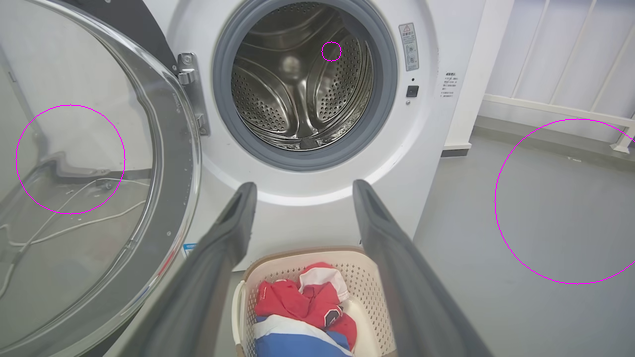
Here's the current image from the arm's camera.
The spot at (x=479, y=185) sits 42.7 inches from the camera.
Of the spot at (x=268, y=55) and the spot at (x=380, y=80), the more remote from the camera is the spot at (x=268, y=55).
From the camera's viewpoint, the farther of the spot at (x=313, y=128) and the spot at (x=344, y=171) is the spot at (x=313, y=128).
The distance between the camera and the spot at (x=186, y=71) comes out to 15.8 inches.
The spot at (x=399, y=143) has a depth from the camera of 21.3 inches.
